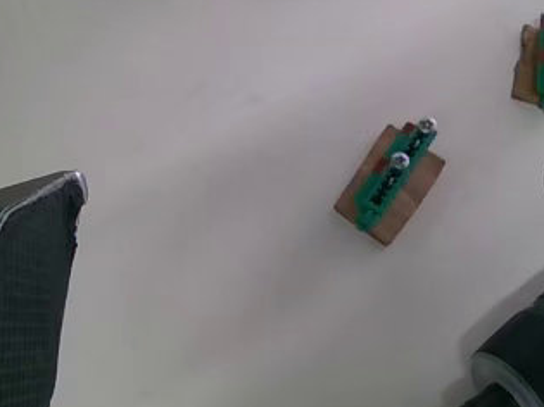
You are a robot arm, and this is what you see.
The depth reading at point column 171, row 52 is 286 millimetres.
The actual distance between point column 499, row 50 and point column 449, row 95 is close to 35 millimetres.
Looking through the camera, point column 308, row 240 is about 255 millimetres away.
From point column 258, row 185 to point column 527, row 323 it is 107 millimetres.
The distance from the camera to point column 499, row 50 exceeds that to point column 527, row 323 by 72 millimetres.
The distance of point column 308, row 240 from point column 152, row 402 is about 78 millimetres.
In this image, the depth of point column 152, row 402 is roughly 230 millimetres.
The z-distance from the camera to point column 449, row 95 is 283 millimetres.
